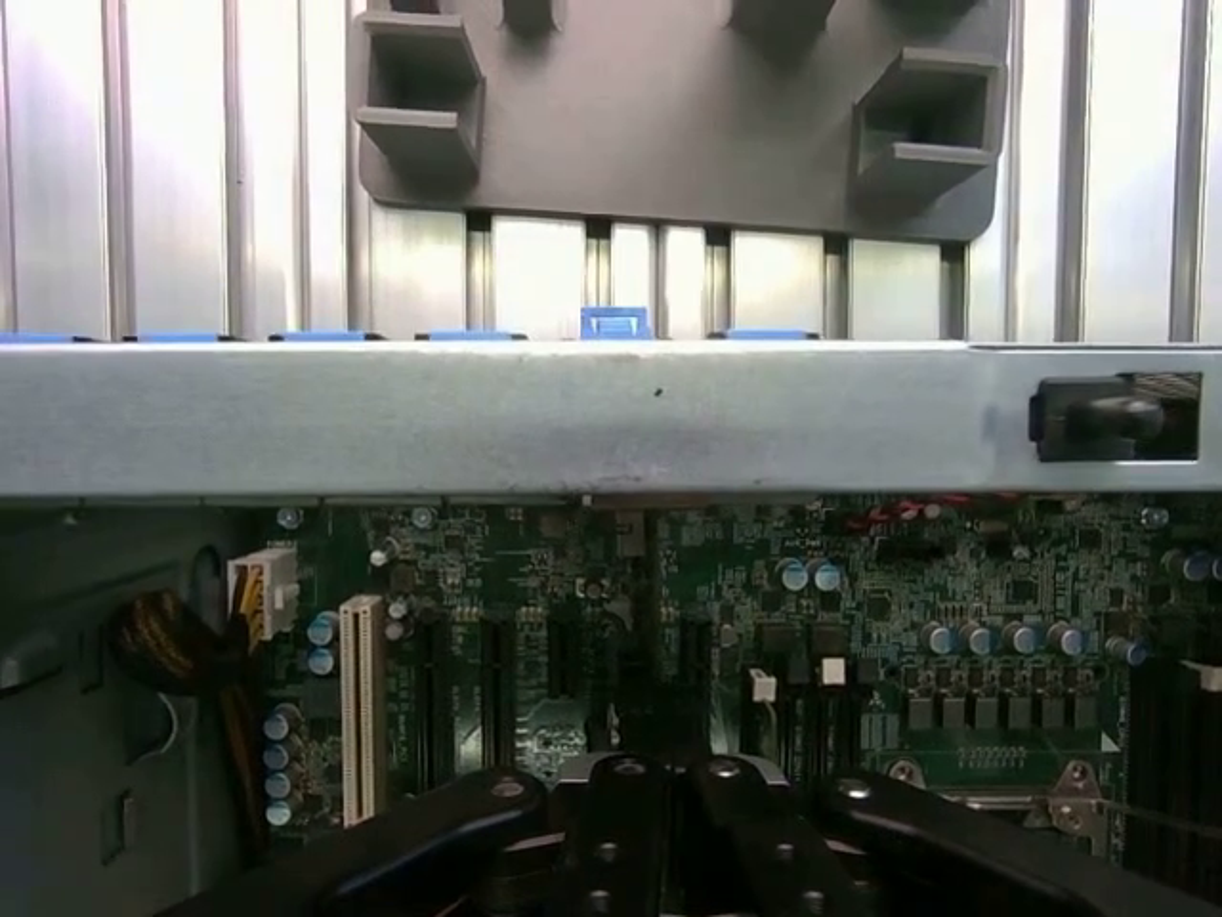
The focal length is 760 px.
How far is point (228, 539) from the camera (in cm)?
22.6
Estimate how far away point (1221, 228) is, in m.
0.250
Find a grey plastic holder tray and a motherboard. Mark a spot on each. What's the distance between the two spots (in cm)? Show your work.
Grey plastic holder tray: pixel (808, 115), depth ≈ 24.5 cm
Motherboard: pixel (948, 644), depth ≈ 22.8 cm
Offset across the image ≈ 17.4 cm
Depth offset = 24.5 - 22.8 = 1.7 cm
Straight-line distance = √(offset across the image² + depth offset²) = √(17.4² + 1.7²) = 17.5 cm
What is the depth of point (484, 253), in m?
0.253
